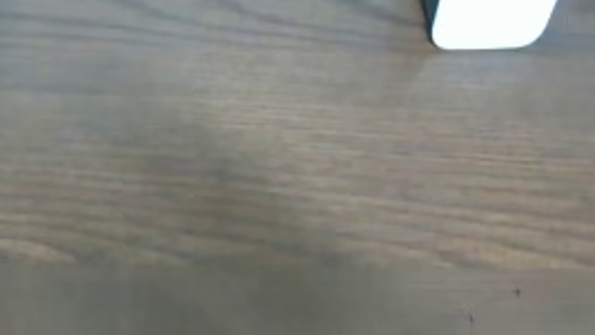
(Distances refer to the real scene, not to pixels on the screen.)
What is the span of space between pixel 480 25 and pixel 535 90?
0.213ft

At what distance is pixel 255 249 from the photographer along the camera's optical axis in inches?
18.95

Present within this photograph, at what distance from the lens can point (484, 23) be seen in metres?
0.58

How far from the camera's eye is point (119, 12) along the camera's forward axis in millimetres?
588

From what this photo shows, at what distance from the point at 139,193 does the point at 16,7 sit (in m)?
0.21

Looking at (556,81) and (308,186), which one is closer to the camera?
(308,186)

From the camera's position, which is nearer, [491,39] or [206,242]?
[206,242]

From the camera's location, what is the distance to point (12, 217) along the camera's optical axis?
0.47 m

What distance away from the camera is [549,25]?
630 mm

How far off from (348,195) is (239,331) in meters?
0.13

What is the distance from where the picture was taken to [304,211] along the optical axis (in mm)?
503

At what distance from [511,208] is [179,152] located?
0.769ft

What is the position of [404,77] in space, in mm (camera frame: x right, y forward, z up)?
(79, 581, 68)

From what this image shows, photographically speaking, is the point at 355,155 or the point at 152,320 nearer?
the point at 152,320

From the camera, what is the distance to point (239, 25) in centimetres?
59.4

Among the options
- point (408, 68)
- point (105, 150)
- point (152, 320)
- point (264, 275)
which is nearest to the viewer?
point (152, 320)

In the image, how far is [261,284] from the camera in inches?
18.38

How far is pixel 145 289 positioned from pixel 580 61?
387 mm

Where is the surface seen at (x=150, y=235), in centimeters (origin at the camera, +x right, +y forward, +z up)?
(-9.9, 47.7, -4.6)

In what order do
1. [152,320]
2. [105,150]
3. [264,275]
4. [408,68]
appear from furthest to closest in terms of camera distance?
[408,68] > [105,150] > [264,275] > [152,320]

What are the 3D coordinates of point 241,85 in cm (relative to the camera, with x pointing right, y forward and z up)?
(-4.4, 55.9, 6.1)

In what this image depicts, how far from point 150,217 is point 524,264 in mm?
252

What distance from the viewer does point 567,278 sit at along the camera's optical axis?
0.50 meters
